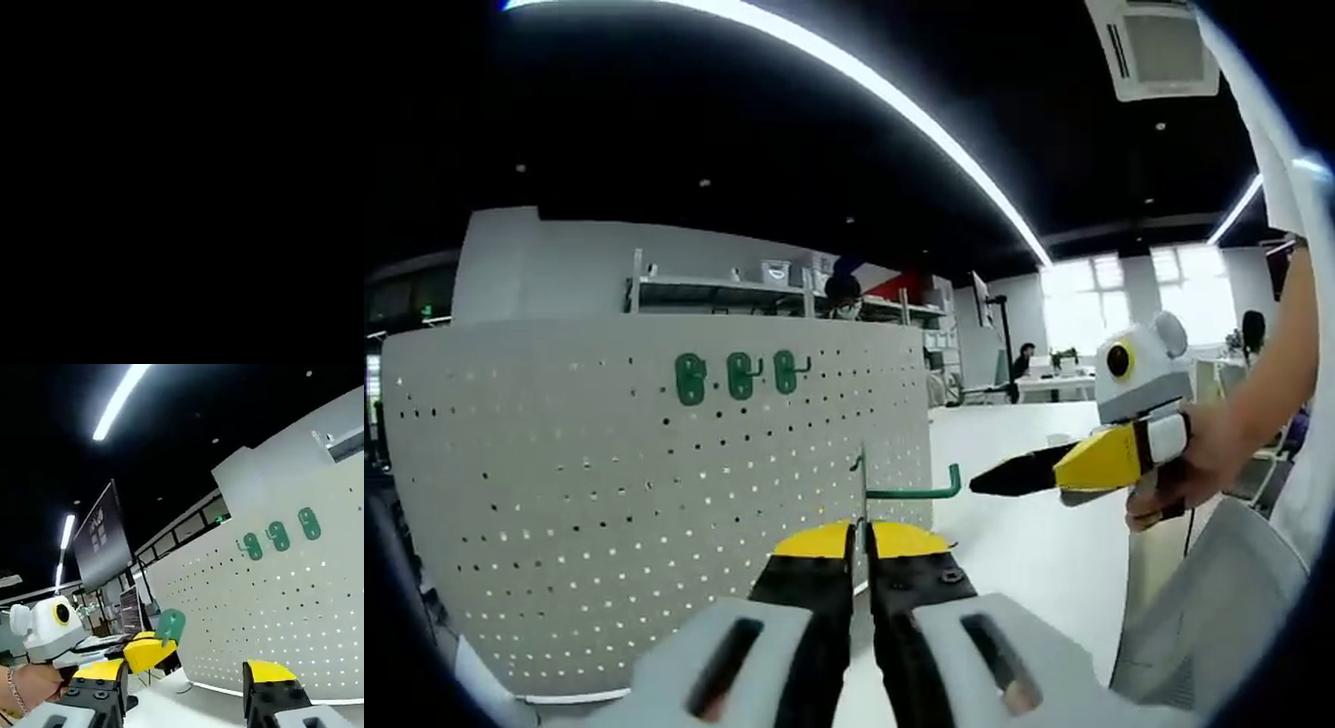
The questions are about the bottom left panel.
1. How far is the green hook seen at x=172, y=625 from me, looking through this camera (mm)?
That's 180 millimetres.
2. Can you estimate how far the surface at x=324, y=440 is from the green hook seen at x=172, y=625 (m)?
2.367 metres
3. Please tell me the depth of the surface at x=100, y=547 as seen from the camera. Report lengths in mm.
That's 885 millimetres.
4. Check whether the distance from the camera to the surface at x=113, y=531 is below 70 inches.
yes
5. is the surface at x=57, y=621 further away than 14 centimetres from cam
yes
